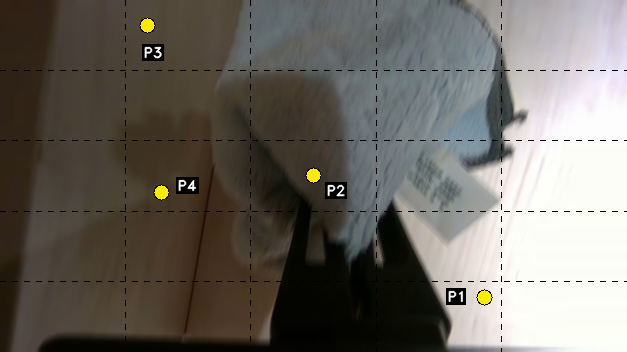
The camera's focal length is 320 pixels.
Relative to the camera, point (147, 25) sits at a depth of 134 mm.
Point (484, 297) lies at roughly 240 mm from the camera.
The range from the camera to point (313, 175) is 87 mm.
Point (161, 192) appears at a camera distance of 174 mm.
